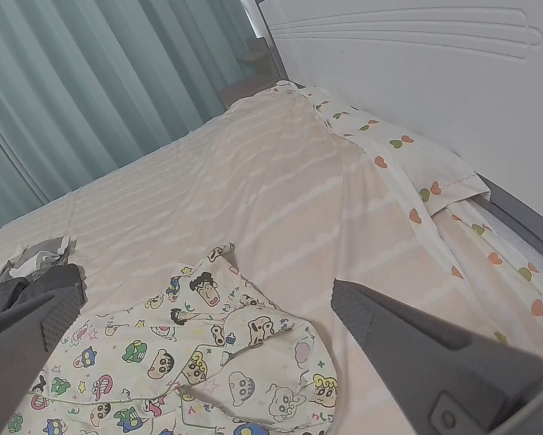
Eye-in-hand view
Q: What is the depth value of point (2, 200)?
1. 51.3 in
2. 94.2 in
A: 1
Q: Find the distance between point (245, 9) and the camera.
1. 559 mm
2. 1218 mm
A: 2
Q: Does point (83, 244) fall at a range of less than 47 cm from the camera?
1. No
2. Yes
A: 1
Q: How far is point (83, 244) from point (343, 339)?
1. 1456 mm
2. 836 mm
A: 2
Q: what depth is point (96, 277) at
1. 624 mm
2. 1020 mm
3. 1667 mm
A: 1
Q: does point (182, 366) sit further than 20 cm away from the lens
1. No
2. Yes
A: 2
